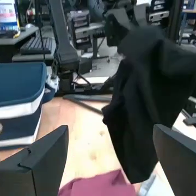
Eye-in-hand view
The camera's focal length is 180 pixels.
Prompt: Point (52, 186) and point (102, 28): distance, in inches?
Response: 10.2 inches

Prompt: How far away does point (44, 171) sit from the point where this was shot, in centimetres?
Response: Roughly 6.9 centimetres.

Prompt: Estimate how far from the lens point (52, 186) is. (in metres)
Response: Depth: 0.078 metres.

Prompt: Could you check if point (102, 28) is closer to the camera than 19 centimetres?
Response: No.

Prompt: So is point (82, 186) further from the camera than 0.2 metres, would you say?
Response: Yes.

